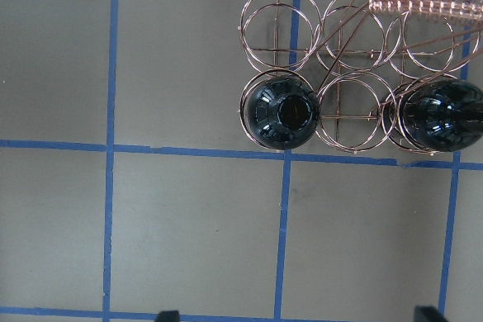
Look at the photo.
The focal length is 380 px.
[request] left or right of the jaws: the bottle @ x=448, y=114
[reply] right
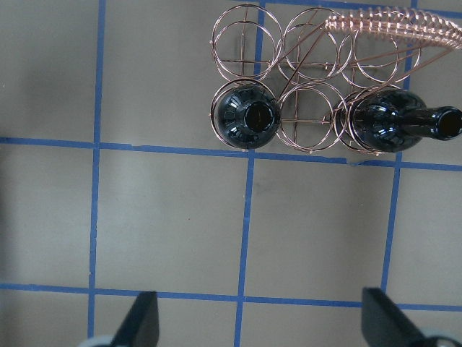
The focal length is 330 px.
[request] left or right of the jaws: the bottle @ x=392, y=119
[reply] right
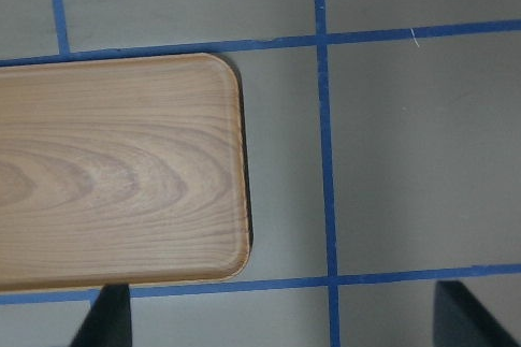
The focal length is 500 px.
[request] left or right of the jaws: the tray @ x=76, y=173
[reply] left
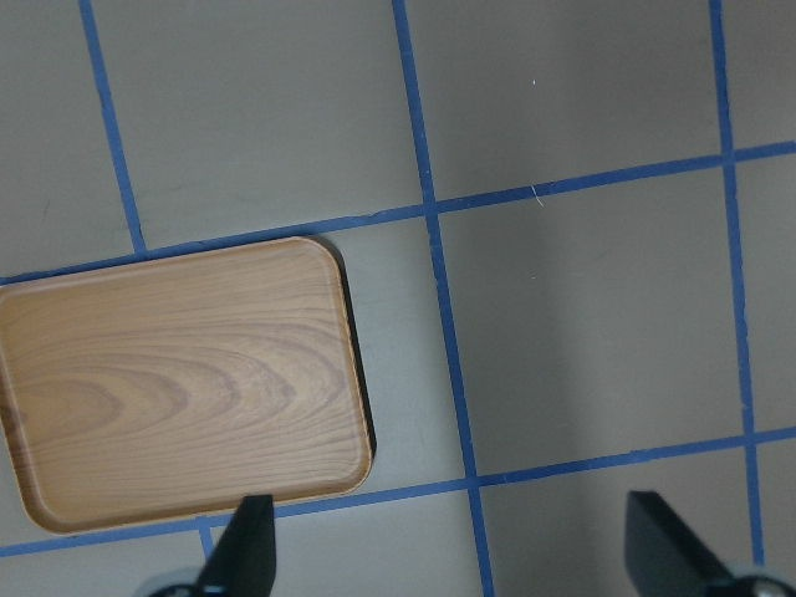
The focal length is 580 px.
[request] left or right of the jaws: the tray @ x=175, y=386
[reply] left
